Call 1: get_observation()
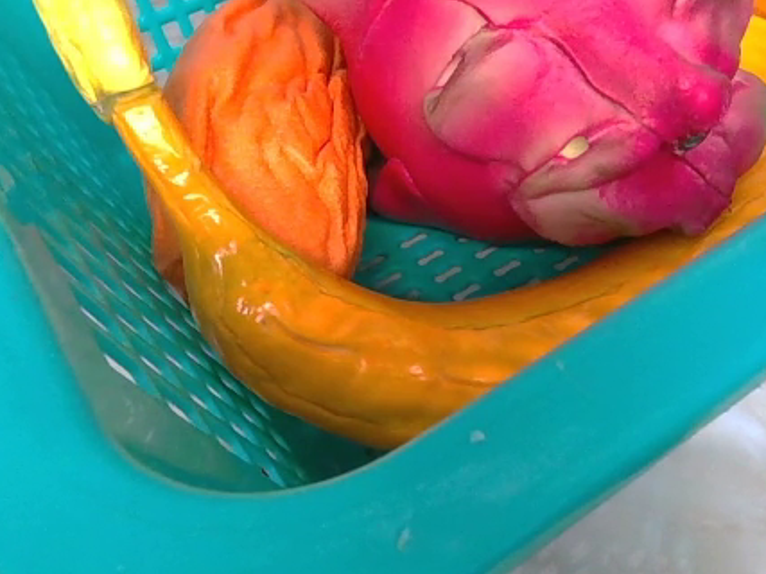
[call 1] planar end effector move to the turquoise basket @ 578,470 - right: 1.3 cm / up: 3.4 cm
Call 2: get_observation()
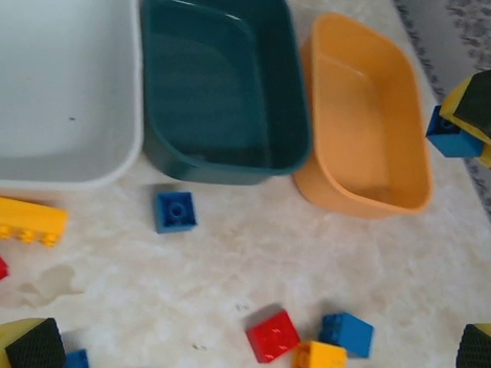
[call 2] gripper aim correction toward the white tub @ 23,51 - left: 21.1 cm / up: 2.4 cm
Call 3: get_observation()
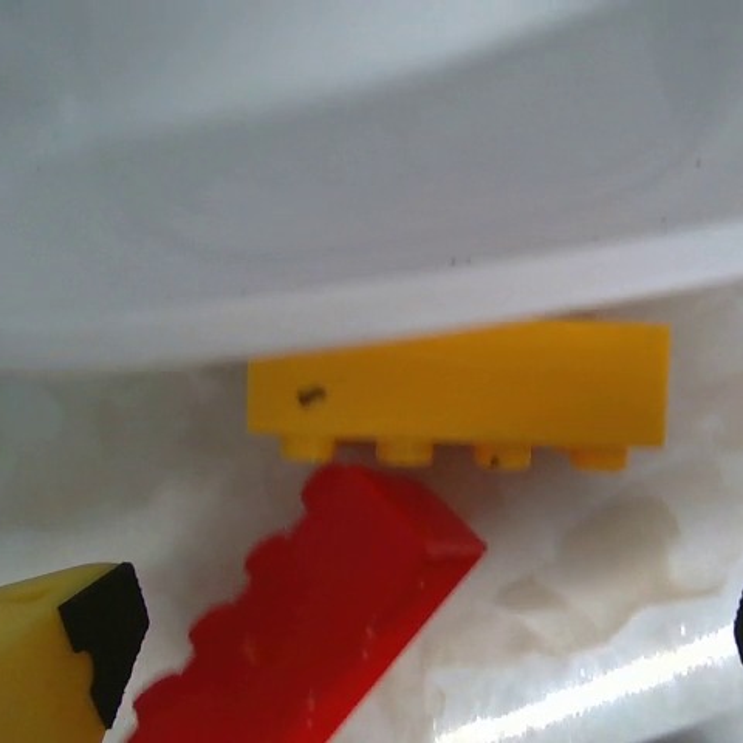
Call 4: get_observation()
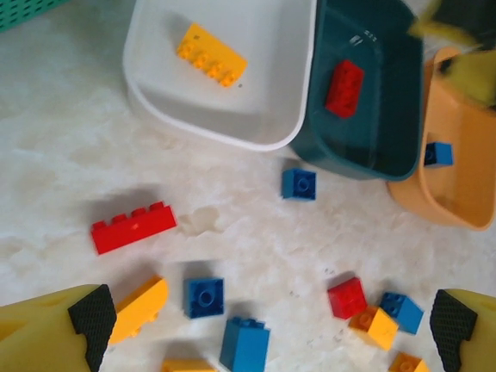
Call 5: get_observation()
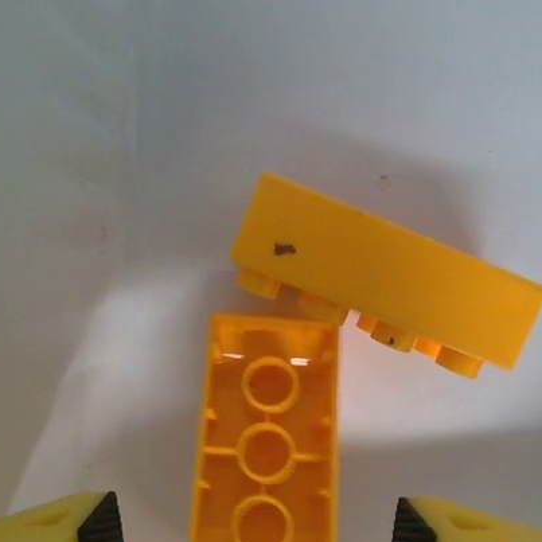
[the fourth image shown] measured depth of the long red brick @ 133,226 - 26.6 cm
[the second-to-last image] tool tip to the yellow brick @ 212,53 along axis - 27.2 cm
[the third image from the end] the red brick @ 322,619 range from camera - 9.9 cm
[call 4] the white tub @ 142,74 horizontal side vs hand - left
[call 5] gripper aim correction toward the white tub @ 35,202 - left: 4.3 cm / up: 4.9 cm
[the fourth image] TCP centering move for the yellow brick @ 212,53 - left: 5.8 cm / up: 3.9 cm
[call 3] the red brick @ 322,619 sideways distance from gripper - left: 1.9 cm
